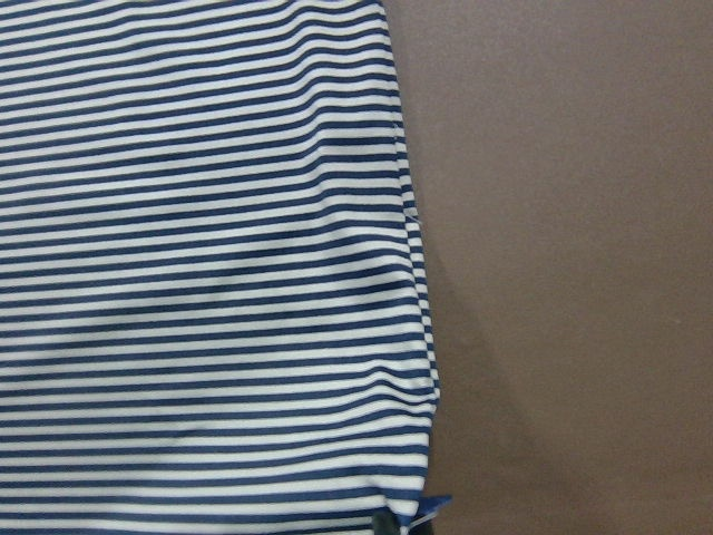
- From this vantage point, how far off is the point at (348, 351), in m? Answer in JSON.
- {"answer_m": 0.198}
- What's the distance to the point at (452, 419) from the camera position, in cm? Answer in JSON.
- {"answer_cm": 19.6}
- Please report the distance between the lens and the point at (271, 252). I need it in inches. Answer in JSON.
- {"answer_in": 8.1}
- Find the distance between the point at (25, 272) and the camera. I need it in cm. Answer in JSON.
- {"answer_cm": 21.9}
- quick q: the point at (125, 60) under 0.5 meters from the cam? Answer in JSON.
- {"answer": true}
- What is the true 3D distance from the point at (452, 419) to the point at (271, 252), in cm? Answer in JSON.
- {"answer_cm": 9.6}
